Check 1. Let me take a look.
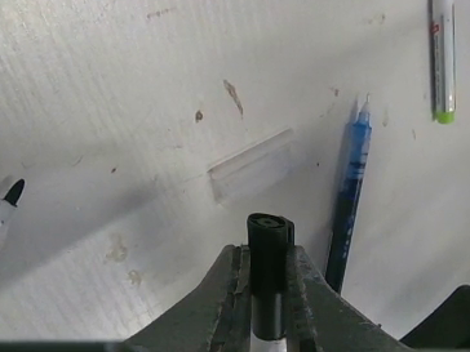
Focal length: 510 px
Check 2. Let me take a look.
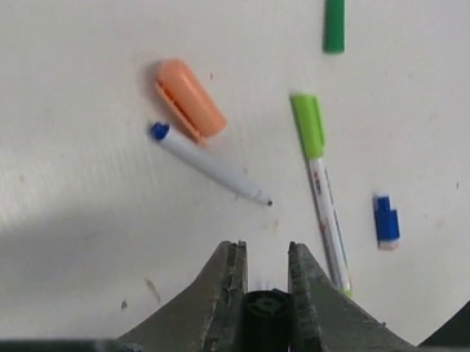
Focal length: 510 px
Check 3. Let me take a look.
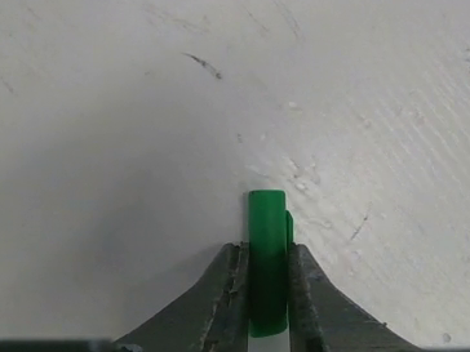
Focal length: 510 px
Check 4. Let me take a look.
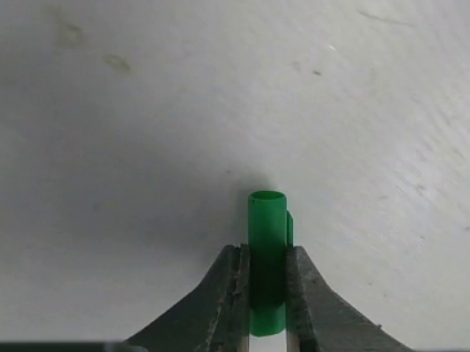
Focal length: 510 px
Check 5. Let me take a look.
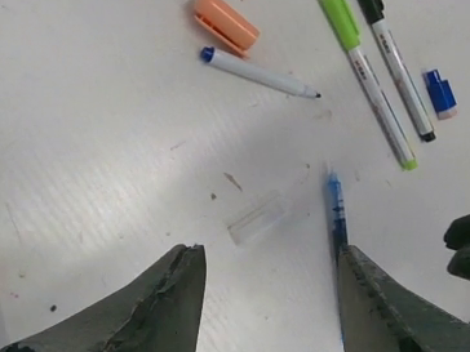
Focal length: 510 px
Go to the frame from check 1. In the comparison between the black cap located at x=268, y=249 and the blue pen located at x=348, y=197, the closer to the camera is the black cap.
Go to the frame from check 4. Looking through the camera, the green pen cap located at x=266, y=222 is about 14 cm away.
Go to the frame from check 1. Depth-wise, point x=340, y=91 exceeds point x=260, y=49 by 3 cm.
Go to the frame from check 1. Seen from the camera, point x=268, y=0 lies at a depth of 18 cm.
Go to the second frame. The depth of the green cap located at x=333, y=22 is 34 cm.
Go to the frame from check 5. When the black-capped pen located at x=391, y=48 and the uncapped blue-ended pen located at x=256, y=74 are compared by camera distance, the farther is the black-capped pen.
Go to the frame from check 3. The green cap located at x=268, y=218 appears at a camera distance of 14 cm.
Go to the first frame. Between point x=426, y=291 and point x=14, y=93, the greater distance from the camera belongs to point x=426, y=291.
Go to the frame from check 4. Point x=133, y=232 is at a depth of 15 cm.
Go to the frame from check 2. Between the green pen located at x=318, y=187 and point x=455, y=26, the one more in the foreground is the green pen located at x=318, y=187.
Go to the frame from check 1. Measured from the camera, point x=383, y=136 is 25 cm away.
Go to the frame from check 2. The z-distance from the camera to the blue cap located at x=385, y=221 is 37 cm.
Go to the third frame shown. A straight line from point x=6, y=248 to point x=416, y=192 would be 12 cm long.
